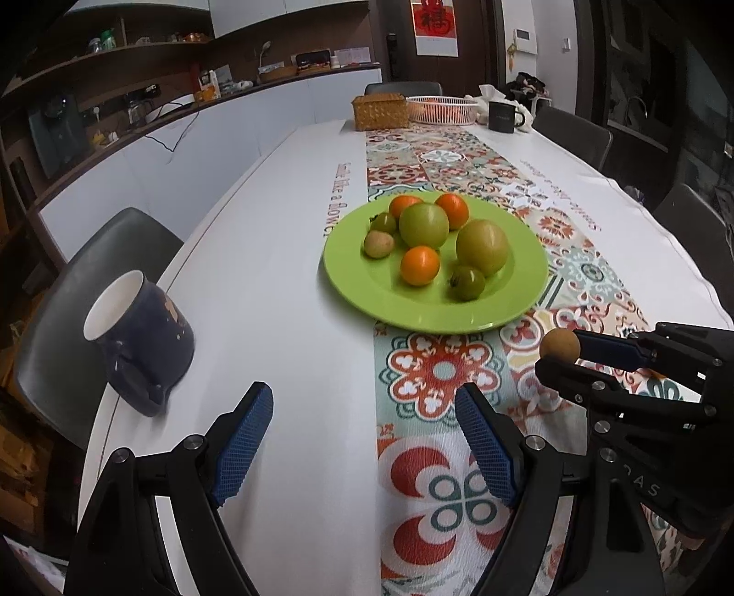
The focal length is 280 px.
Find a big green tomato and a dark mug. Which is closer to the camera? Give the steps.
Big green tomato: pixel (424, 222), depth ≈ 24.0 cm
Dark mug: pixel (143, 336), depth ≈ 16.5 cm
Depths: 16.5 < 24.0
Closer to the camera: dark mug
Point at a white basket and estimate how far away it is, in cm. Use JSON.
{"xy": [424, 108], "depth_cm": 68.3}
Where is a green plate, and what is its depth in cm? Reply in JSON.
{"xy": [373, 286], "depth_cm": 23.4}
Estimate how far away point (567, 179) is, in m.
0.41
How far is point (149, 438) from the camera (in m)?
0.17
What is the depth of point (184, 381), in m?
0.21
